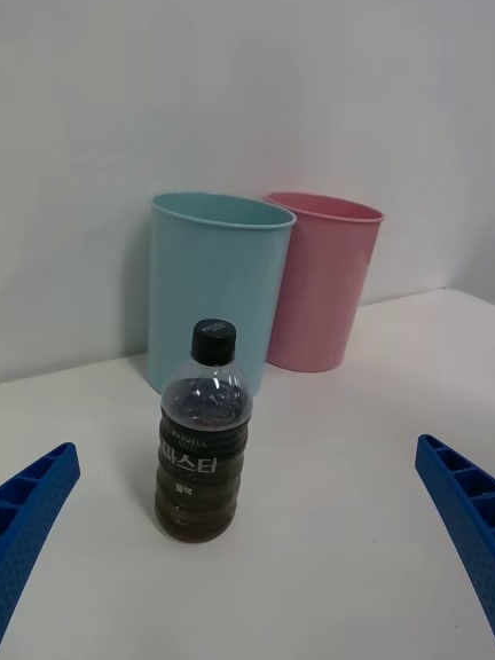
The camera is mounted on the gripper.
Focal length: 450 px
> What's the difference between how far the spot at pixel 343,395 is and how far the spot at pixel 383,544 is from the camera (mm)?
Around 217 millimetres.
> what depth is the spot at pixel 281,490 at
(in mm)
Around 429 millimetres.
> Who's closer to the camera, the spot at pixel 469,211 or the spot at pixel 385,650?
The spot at pixel 385,650.
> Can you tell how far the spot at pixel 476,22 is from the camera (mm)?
Around 740 millimetres.
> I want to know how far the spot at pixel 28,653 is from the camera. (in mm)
Around 280 millimetres.
